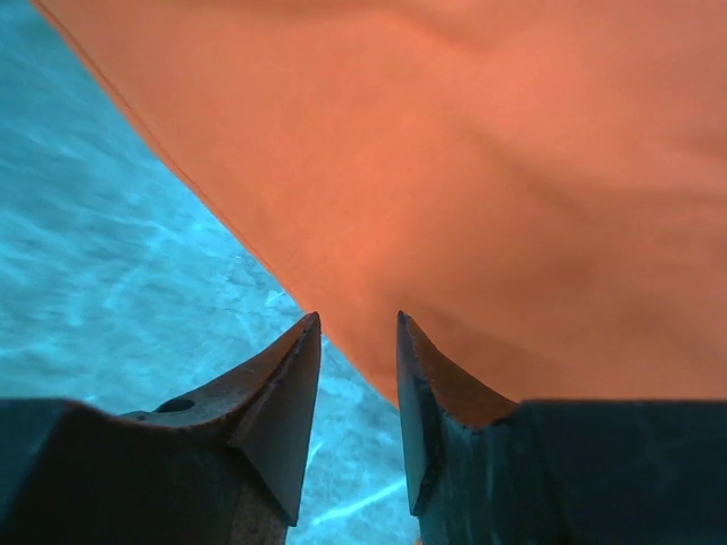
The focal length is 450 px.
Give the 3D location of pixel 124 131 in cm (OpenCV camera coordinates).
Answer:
(-10.3, -5.8, 18.3)

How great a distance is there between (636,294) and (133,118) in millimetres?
214

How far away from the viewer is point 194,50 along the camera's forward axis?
0.17m

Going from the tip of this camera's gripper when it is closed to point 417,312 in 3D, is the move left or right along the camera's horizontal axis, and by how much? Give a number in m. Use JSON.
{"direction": "right", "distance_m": 0.024}

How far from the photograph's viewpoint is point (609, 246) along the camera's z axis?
0.560 ft

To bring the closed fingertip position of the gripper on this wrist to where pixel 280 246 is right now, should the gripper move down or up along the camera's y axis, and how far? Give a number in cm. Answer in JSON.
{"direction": "up", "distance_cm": 2.8}

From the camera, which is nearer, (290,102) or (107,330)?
(290,102)

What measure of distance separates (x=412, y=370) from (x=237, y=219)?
0.392 ft

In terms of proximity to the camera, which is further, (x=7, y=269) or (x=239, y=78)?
(x=7, y=269)

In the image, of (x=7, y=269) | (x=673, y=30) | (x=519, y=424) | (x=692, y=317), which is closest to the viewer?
(x=519, y=424)

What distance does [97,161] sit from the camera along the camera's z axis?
0.19 m

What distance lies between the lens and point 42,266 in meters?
0.20

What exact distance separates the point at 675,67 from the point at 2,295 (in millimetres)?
300

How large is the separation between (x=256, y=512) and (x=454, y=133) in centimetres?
14.0

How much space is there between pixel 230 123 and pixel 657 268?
0.17 m

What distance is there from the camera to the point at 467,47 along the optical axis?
0.523 ft

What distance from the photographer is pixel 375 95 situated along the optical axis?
0.544 ft

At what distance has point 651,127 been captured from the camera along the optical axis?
0.16 m

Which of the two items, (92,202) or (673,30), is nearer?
(673,30)

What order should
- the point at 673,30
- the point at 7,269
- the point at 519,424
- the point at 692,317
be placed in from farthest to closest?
the point at 7,269
the point at 692,317
the point at 673,30
the point at 519,424

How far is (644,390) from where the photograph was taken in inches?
7.09

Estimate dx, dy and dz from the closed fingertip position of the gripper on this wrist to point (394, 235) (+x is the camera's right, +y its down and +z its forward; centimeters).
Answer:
(1.4, -3.2, 2.9)

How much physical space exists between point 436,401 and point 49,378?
8.94 inches

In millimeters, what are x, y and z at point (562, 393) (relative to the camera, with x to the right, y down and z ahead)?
(79, 51, 185)

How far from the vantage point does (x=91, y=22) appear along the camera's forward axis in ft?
0.56

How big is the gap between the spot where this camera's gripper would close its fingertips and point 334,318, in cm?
4.3

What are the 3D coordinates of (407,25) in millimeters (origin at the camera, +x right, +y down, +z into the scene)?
(12, -88, 159)
